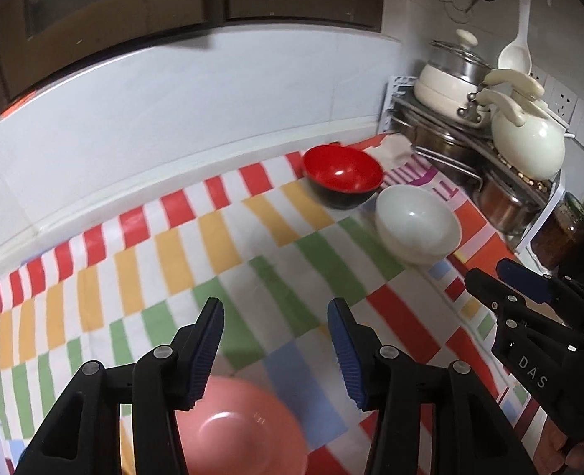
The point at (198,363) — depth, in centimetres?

Around 7.4 cm

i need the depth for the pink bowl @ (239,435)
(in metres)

Around 0.177 m

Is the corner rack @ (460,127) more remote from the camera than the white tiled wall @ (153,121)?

Yep

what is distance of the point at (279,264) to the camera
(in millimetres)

Around 317 mm

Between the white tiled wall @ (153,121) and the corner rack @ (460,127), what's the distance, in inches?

Around 20.0 in

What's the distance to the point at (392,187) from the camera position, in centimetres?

Around 34.8 cm

